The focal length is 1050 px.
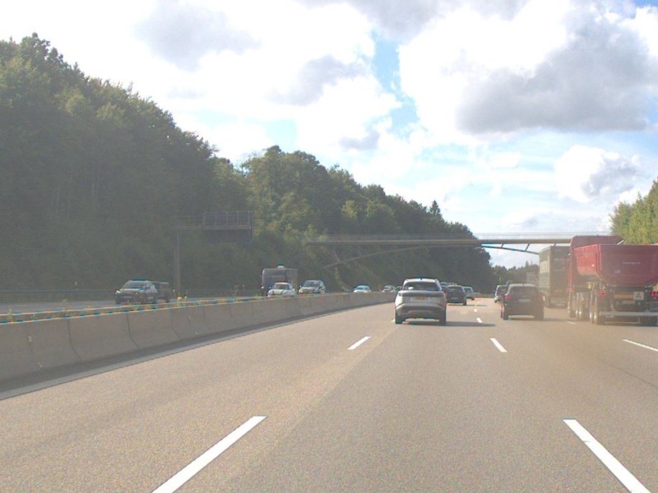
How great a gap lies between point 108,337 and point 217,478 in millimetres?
13237

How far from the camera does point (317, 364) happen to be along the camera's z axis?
19.5m

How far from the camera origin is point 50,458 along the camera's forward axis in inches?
371

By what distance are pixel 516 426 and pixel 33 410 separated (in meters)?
5.67

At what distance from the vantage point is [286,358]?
21220 mm

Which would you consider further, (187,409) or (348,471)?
(187,409)

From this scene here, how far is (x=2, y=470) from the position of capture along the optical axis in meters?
8.88

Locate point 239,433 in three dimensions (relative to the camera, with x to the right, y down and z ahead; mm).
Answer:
(-885, 1800, 10732)

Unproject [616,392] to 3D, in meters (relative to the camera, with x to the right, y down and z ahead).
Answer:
(4.10, 1.99, 14.70)

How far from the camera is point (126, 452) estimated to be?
9.60m

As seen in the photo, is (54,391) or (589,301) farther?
(589,301)

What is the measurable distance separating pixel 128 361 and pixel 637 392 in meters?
9.85

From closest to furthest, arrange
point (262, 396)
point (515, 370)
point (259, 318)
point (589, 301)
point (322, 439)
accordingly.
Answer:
point (322, 439), point (262, 396), point (515, 370), point (259, 318), point (589, 301)

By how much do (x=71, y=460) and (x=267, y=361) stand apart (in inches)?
439

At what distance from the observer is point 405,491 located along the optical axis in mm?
7682

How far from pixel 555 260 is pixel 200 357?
1936 inches

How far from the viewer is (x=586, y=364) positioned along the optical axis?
64.0ft

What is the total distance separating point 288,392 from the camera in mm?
14618

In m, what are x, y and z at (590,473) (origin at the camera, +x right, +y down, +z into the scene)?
(2.08, 1.73, 8.20)

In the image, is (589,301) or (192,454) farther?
(589,301)

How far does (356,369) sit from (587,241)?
31.2m

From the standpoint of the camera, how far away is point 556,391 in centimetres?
1476

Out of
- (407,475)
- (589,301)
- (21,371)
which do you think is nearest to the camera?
(407,475)
